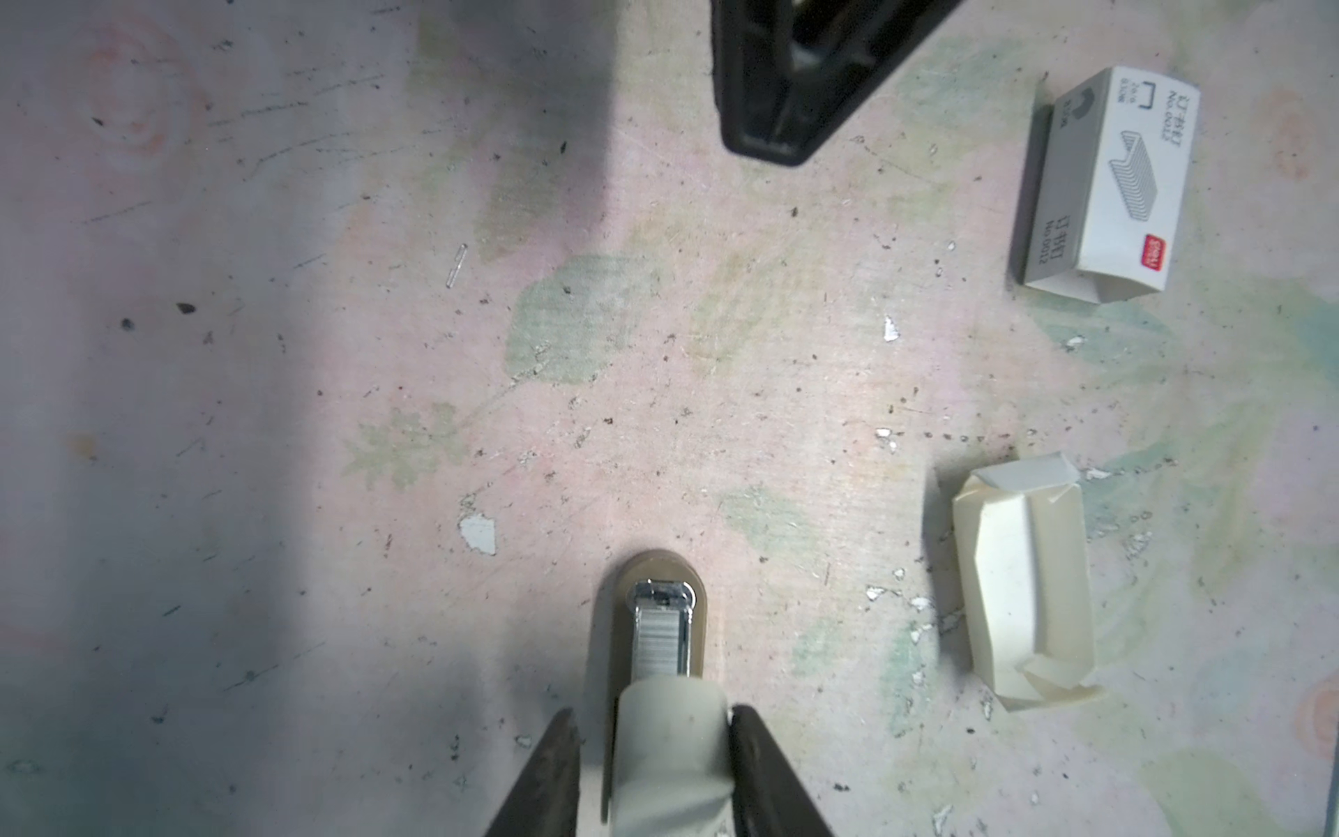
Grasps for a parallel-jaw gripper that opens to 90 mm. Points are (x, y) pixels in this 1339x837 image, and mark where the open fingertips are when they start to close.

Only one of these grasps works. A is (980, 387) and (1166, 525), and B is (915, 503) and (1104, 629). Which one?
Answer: B

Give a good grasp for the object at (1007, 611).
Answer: [[911, 604], [1100, 558]]

